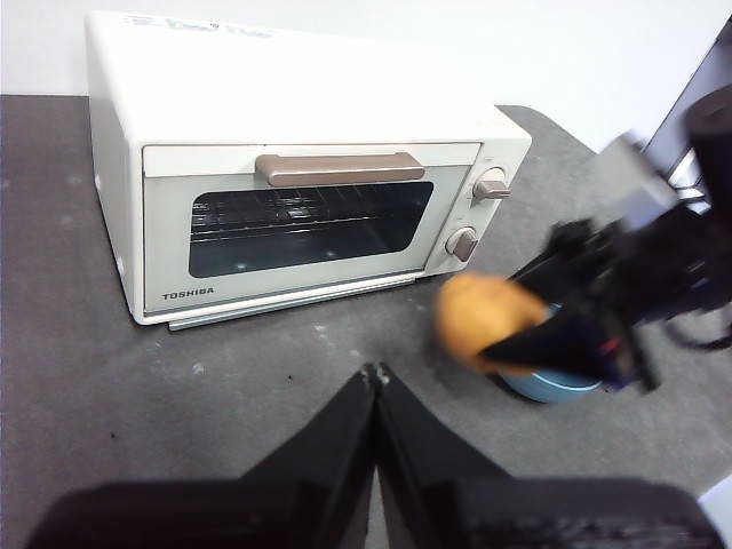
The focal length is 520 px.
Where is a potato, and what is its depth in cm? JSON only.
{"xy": [486, 321], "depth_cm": 38.5}
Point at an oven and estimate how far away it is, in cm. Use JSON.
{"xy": [299, 172], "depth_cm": 36.5}
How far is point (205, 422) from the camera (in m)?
0.418
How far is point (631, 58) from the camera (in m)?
1.307
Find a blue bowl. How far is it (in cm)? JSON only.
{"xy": [549, 383], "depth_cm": 48.1}
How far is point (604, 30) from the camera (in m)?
1.174
